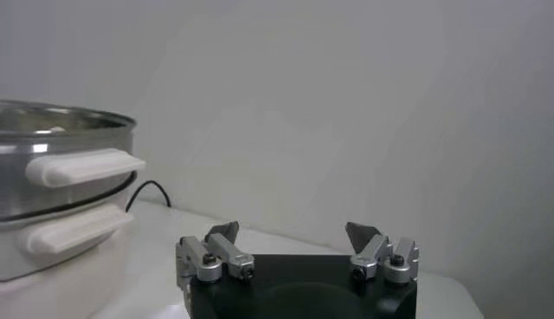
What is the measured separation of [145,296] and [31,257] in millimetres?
163

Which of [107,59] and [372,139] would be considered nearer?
[372,139]

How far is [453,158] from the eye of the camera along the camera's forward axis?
489 mm

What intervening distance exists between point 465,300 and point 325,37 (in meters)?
0.50

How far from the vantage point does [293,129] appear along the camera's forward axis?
1.817 ft

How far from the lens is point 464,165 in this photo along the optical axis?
486 millimetres

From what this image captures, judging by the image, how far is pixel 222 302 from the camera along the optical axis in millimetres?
126

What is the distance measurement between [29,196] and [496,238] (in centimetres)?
65.3

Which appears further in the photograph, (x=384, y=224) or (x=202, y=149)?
(x=202, y=149)

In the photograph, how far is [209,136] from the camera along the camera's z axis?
0.61 meters

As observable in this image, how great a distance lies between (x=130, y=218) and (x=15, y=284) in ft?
0.33

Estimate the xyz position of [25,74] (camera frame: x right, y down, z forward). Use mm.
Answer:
(-650, -221, 718)

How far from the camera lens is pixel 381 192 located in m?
0.53

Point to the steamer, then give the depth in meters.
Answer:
(60, 143), 0.245 meters

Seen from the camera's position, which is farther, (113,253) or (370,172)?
(370,172)

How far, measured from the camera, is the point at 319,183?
0.56 meters

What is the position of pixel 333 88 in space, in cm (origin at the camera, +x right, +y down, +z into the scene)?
(9.8, -13.2, 52.0)

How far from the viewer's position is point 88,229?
0.853 ft
